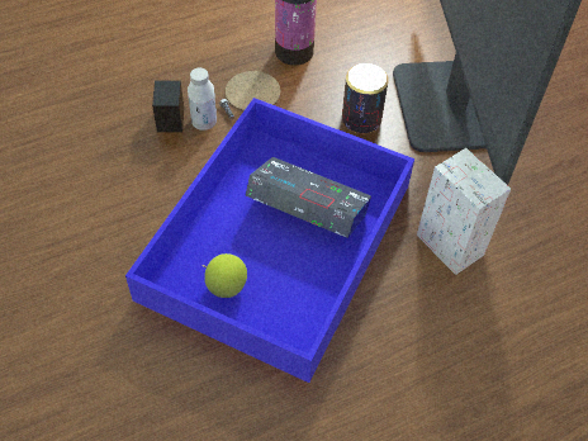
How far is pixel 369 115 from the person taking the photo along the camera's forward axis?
137.0cm

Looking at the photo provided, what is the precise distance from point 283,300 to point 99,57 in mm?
639

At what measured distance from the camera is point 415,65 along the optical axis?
1502 mm

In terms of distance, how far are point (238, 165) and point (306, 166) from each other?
117mm

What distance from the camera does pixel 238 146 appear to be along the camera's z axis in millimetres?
1357

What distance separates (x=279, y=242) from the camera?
1.272m

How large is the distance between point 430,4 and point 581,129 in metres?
0.421

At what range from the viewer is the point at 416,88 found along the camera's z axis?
4.814 feet

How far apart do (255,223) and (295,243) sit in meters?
0.077

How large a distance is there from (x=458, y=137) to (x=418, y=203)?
0.536 ft

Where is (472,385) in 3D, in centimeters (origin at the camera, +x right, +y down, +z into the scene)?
(25.9, 24.0, 114.3)

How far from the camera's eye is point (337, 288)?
1227 mm

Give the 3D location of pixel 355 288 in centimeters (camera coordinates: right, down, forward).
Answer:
(9.5, 10.5, 121.3)

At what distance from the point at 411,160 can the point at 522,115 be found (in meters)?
0.256

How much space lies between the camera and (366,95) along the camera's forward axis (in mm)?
1327

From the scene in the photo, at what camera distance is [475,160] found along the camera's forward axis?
1.148m

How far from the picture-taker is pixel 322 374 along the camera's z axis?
1.148 metres

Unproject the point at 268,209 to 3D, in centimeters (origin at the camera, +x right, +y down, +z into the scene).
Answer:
(-4.3, -1.8, 130.9)
